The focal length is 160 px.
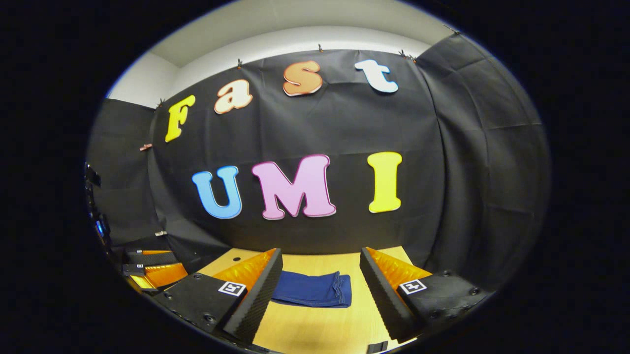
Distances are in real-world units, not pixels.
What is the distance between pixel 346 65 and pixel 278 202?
88.2 cm

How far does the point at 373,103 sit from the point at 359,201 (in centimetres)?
54.1

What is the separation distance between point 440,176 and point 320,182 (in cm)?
66.3

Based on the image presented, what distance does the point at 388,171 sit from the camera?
0.674 m

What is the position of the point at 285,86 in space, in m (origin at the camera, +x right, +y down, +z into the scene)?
(-0.152, -0.539, 0.647)

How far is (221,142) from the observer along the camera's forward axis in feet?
2.338

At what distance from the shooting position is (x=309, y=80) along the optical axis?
63.5 centimetres

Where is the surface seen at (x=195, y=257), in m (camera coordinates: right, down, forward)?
(-0.891, 0.648, 0.770)

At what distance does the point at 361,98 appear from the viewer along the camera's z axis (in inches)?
24.84

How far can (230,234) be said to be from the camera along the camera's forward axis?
0.819 metres

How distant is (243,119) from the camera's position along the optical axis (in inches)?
26.85

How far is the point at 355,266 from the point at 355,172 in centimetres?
50.8

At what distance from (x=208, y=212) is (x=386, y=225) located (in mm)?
1032

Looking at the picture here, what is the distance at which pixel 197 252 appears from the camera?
78.2 centimetres

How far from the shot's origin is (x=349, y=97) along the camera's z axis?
24.97 inches

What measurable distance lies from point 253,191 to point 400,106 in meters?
0.892

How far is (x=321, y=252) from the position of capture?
779 millimetres

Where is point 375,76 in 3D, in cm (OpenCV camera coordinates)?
(30.7, -61.2, 60.3)
